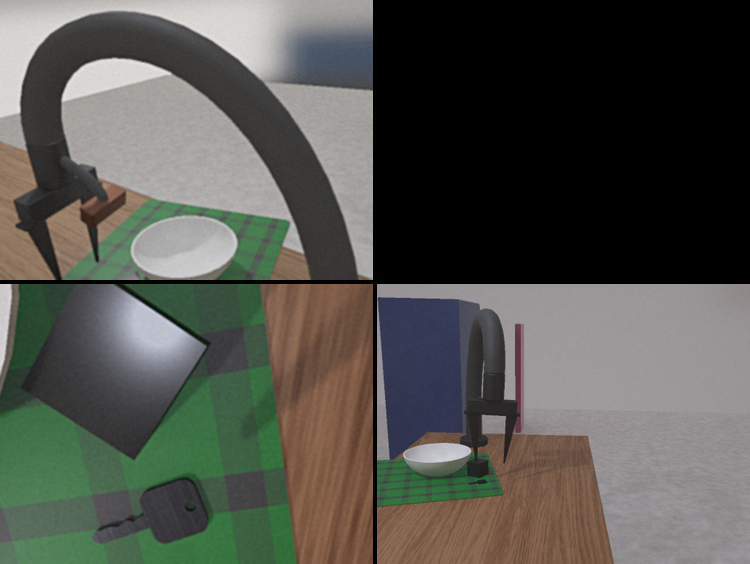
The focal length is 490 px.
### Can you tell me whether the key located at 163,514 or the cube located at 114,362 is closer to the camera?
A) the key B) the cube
B

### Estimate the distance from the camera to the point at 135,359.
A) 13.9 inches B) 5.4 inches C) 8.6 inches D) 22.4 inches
B

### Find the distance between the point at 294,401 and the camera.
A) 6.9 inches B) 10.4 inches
A

